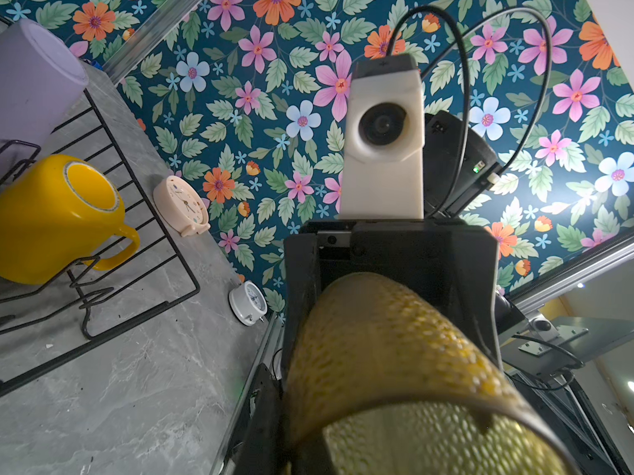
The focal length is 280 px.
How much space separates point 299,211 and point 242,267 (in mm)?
219

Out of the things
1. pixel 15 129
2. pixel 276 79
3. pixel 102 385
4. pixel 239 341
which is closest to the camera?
pixel 15 129

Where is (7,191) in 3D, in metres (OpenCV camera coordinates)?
(-0.261, -0.037, 0.207)

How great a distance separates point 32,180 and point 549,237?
0.946m

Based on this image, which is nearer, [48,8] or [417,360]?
[417,360]

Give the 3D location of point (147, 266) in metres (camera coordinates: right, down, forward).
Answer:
(-0.274, 0.044, 0.420)

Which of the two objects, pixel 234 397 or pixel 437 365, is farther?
pixel 234 397

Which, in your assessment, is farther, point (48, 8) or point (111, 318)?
point (48, 8)

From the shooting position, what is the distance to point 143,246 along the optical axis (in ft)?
1.431

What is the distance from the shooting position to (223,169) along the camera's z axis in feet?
2.373

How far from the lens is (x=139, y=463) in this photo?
0.267 metres

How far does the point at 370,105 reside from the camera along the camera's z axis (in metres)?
0.136

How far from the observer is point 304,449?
0.062 meters

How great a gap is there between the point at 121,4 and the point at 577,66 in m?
0.987

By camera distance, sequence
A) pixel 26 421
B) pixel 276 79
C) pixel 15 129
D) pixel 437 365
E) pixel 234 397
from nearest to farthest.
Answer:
pixel 437 365, pixel 26 421, pixel 15 129, pixel 234 397, pixel 276 79

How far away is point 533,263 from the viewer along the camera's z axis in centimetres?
74.7

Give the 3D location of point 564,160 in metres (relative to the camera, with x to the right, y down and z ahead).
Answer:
(0.557, -0.163, 0.705)

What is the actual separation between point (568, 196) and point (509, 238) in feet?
0.482

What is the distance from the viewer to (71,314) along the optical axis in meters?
0.278

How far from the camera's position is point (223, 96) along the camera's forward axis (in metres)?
0.691

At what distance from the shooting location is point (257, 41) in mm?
670

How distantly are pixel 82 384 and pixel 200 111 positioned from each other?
24.85 inches

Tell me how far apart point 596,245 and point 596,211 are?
0.075 metres
